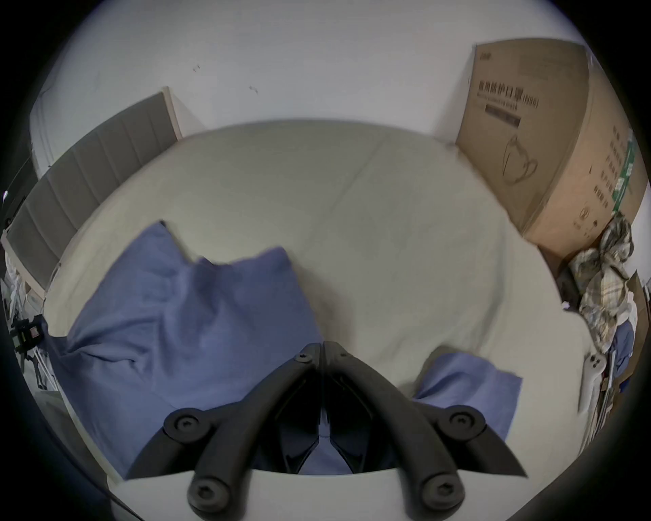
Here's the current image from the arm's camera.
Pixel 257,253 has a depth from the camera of 23.9 centimeters.
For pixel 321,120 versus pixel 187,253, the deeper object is pixel 321,120.
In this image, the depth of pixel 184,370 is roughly 14.3 centimeters.
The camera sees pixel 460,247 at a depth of 24.5 centimeters.
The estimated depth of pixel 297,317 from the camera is 18.1 centimeters.
